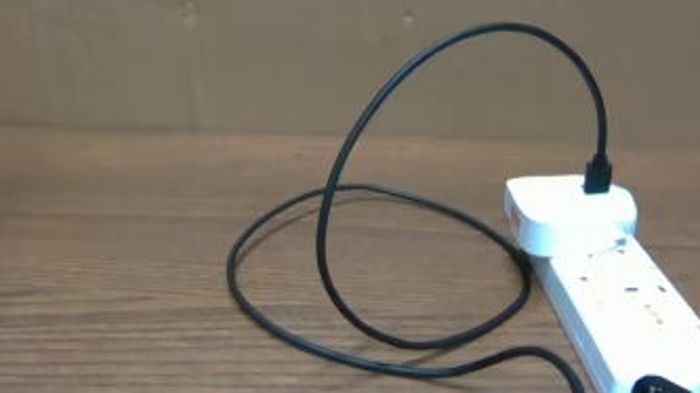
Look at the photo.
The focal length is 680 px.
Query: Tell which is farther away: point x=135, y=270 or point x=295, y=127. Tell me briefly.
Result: Point x=295, y=127 sits farther back.
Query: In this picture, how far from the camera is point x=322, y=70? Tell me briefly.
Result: Depth: 23.9 in.
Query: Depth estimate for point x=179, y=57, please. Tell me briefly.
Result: 23.9 in from the camera.
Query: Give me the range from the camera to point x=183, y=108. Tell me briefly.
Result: Looks like 24.8 in.
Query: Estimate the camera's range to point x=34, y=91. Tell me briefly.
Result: 24.7 in, roughly.
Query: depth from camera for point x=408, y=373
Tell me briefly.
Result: Approximately 14.4 in.
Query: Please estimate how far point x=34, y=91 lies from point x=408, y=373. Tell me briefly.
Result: ~18.4 in
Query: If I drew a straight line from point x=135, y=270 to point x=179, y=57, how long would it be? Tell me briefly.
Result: I'd say 9.5 in.
